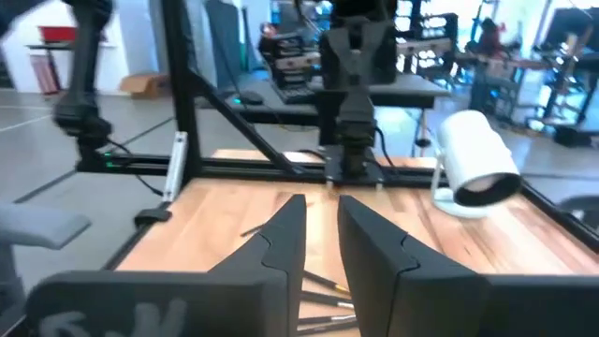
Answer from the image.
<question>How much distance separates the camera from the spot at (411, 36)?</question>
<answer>The spot at (411, 36) sits about 29.5 centimetres away.</answer>
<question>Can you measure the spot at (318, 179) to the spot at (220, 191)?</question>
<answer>approx 21.2 centimetres</answer>
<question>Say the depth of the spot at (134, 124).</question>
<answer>About 374.1 centimetres.</answer>
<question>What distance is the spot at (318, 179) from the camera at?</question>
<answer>I'd say 67.1 centimetres.</answer>
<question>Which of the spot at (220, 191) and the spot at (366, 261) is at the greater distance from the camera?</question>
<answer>The spot at (220, 191), by depth.</answer>
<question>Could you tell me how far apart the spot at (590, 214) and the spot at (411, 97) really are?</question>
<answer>The distance is about 55.7 centimetres.</answer>
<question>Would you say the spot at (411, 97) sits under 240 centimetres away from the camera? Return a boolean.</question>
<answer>True</answer>
